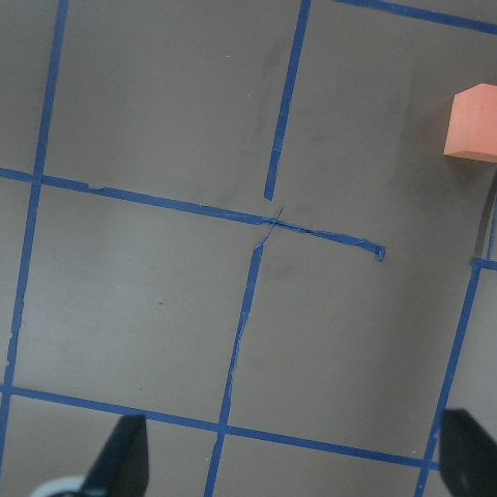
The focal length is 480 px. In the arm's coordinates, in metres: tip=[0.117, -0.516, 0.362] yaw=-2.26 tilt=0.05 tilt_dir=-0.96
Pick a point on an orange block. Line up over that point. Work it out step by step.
Orange block: at (493, 118)
Where the gripper would land: (264, 285)
Offset right in the picture ~ 0.214 m
Offset up in the picture ~ 0.159 m
Picture right, in the arm's axes = (cos(yaw), sin(yaw)) = (cos(-2.26), sin(-2.26)) = (-0.636, -0.772)
Picture up, in the arm's axes = (-sin(yaw), cos(yaw)) = (0.772, -0.636)
Move = offset right * picture right + offset up * picture up = 0.214 * (-0.636, -0.772) + 0.159 * (0.772, -0.636) = (-0.013, -0.266) m
Goal = tip + move = (0.117, -0.516) + (-0.013, -0.266) = (0.104, -0.782) m
Distance to move = sqrt((-0.013)**2 + (-0.266)**2) = 0.266 m
Lined up before the move (within 0.02 m)? 0.266 >= 0.02, so no
